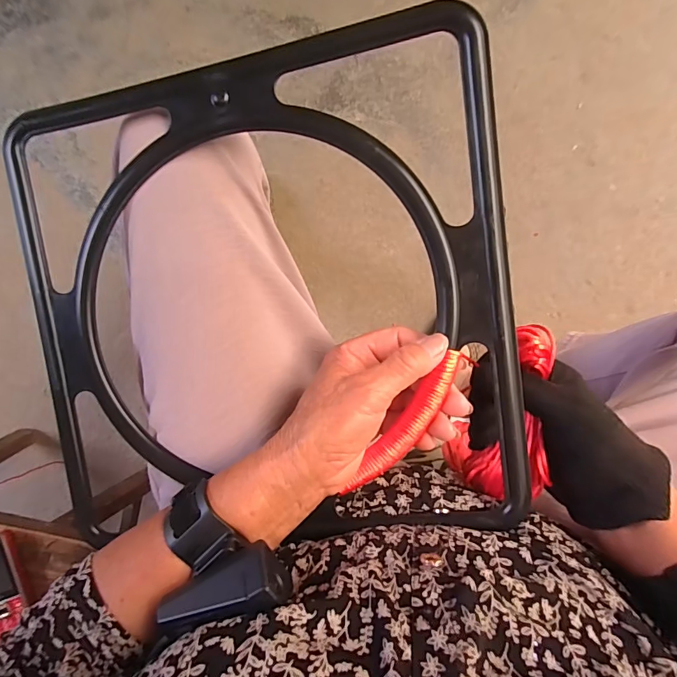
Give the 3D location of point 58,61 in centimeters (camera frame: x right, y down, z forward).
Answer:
(-62.1, -60.9, 88.2)

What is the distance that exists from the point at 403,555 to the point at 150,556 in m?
0.153

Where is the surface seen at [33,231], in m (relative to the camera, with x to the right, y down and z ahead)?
(-0.230, -0.080, 0.294)

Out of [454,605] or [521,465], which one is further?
[521,465]

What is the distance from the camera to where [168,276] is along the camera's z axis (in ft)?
0.938

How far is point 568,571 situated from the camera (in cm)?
24.4

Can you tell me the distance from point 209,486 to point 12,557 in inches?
15.83

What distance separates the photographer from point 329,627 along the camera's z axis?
192mm

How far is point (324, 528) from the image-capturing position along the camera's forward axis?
0.286 metres

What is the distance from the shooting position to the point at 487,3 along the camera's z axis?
2.893ft

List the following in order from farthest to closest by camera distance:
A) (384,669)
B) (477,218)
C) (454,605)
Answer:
1. (477,218)
2. (454,605)
3. (384,669)

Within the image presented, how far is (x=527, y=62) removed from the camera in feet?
2.900

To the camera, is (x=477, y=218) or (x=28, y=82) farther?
(x=28, y=82)

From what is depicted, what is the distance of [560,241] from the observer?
0.845 metres

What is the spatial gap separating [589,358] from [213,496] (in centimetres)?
48.1

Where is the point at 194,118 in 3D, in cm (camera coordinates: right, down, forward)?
(-9.8, -14.7, 27.7)

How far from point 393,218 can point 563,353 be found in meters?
0.407

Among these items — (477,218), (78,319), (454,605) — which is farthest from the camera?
(78,319)

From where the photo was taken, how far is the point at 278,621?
0.620 feet

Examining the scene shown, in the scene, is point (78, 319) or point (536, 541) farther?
point (78, 319)

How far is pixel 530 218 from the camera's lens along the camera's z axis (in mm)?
843

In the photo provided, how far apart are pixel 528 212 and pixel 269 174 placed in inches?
20.16
